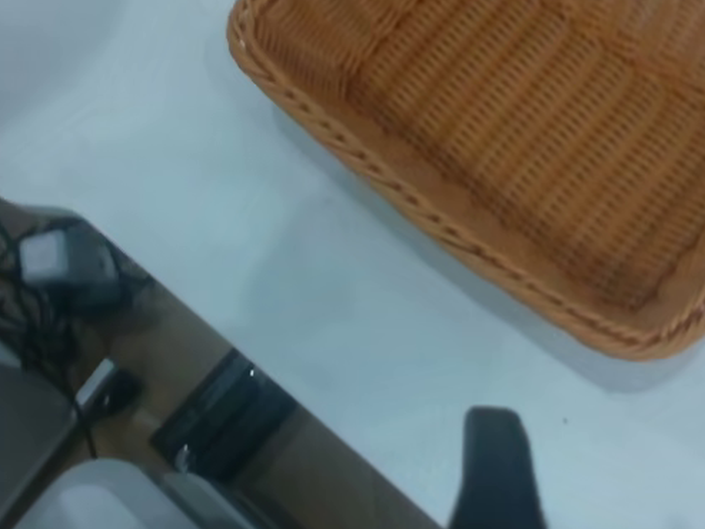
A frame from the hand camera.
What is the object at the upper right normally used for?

It is normally used for holding or carrying things such as bread or fruit.

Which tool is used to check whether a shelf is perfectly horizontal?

A spirit level

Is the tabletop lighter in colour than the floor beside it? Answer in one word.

Yes

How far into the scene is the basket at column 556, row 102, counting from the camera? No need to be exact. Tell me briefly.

The distance from the camera to the basket at column 556, row 102 is 50 centimeters.

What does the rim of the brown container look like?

It has a braided, rope-like weave running along it.

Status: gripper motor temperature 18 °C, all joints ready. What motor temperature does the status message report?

18 °C

